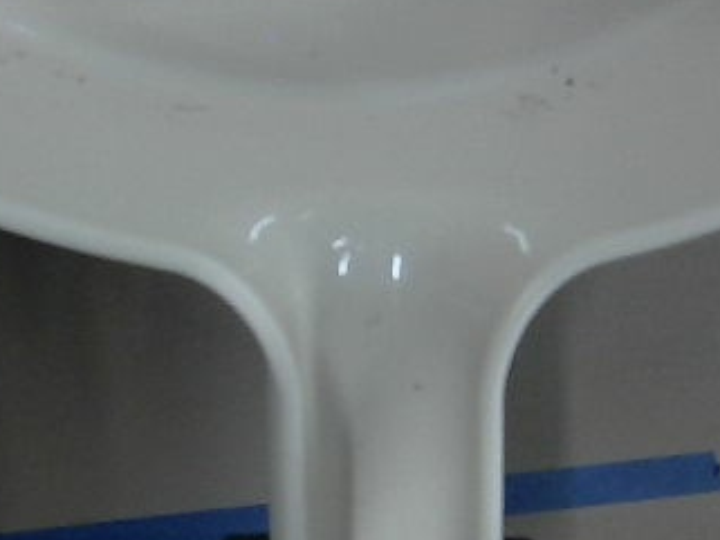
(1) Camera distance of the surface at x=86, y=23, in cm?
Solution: About 17.7 centimeters.
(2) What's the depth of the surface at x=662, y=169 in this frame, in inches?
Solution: 6.0 inches, roughly.
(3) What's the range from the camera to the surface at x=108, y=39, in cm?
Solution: 17.8 centimeters or so.
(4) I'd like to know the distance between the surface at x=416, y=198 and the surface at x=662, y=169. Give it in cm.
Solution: That's roughly 3.5 centimeters.
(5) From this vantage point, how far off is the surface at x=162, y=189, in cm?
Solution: Close to 14.7 centimeters.
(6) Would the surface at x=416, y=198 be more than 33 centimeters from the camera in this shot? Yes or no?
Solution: No
